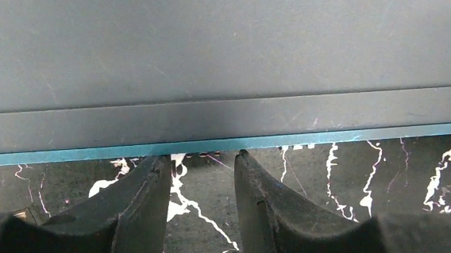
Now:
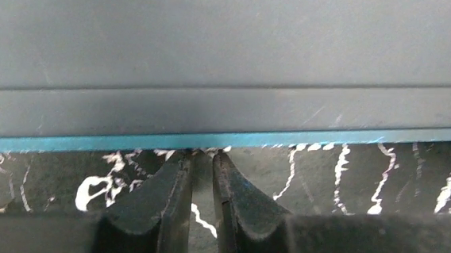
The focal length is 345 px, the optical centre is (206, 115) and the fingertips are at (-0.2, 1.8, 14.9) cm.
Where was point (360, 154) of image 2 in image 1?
[349, 149]
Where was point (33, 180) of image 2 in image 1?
[49, 185]
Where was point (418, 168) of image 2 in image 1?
[406, 160]
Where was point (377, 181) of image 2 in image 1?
[367, 173]
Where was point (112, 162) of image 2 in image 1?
[119, 167]
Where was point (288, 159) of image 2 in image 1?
[281, 156]
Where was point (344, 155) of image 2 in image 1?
[332, 151]
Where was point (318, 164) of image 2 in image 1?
[309, 160]
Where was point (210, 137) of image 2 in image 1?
[199, 143]
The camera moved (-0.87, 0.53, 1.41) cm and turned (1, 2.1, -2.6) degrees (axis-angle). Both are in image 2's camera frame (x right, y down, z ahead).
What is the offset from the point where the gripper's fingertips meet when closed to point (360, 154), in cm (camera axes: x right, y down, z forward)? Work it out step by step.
Match in image 1: (349, 149)
Lens distortion: small
Corrected for the turn = (349, 149) rotated by (-1, -2.1, 2.6) degrees = (333, 161)
Parallax in x = 333 - 360 = -27 px
Pixels from centre = 333 - 206 = 127 px
Depth = (focal length * move right - pixels from centre * move ahead) / parallax = (345 * (-0.87) - 127 * 1.41) / (-27) = (-300.15 - 179.07) / (-27) = -479.22 / (-27) = 17.7 cm
Right of the camera = (x - centre x) * depth / focal length = (360 - 206) * 17.7 / 345 = 7.9 cm
Down from the camera = (y - centre y) * depth / focal length = (154 - 115) * 17.7 / 345 = 2.0 cm
Offset = (right, down, depth) - fingertips = (7.9, 2.0, 17.7) - (-0.2, 1.8, 14.9) = (8.1, 0.2, 2.8) cm
Would the fingertips close on that exact spot? no
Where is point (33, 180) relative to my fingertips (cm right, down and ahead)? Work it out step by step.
Match in image 1: (49, 185)
Lens distortion: small
Corrected for the turn = (49, 185) rotated by (-1, -2.1, 2.6) degrees = (30, 185)
Parallax in y = 185 - 180 = 5 px, too small to triangulate
Depth by eye ~ 15.9 cm
Right of the camera = (x - centre x) * depth / focal length = (33 - 206) * 15.9 / 345 = -8.0 cm
Down from the camera = (y - centre y) * depth / focal length = (180 - 115) * 15.9 / 345 = 3.0 cm
Offset = (right, down, depth) - fingertips = (-8.0, 3.0, 15.9) - (-0.2, 1.8, 14.9) = (-7.8, 1.2, 1.0) cm
Would the fingertips close on that exact spot? no
